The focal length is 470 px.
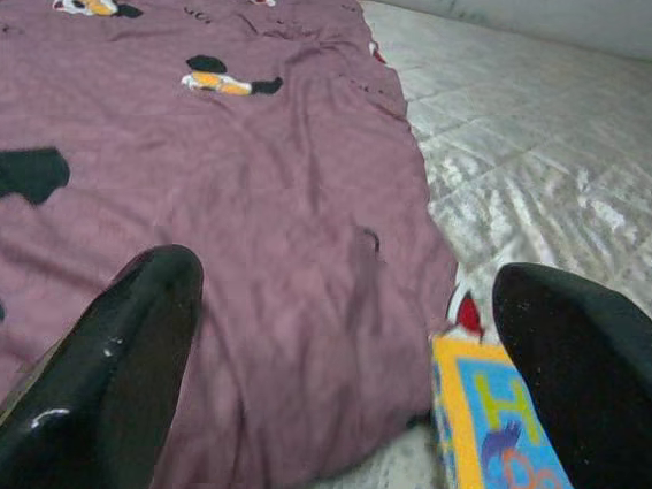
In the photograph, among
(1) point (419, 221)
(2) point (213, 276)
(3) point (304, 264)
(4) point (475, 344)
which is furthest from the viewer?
(1) point (419, 221)

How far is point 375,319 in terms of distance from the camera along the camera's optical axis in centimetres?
29.2

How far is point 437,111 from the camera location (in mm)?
741

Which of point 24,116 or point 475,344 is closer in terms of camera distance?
point 475,344

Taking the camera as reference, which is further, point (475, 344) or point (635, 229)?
point (635, 229)

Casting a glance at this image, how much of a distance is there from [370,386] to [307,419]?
0.050m

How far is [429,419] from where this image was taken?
30.5 cm

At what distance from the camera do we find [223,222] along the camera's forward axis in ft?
0.968

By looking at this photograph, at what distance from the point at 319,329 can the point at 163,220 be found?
0.374ft

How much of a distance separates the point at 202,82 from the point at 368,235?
13.58 inches

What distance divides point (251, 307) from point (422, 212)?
0.783 ft

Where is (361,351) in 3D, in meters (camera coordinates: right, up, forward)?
(0.021, -0.062, 0.271)

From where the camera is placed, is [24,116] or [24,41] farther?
[24,41]

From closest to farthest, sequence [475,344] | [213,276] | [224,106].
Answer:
[213,276]
[475,344]
[224,106]

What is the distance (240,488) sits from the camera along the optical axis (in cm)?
20.7

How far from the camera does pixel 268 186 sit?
0.432 meters

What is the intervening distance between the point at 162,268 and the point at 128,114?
0.474 metres

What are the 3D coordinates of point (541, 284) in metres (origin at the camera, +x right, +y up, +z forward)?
(0.039, -0.007, 0.086)

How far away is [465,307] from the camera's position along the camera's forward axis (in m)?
0.380

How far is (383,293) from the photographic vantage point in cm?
31.0

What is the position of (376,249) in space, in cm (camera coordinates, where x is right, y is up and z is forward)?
(4.3, -0.4, 39.9)

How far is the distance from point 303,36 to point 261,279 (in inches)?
26.84

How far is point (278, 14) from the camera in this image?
35.00 inches
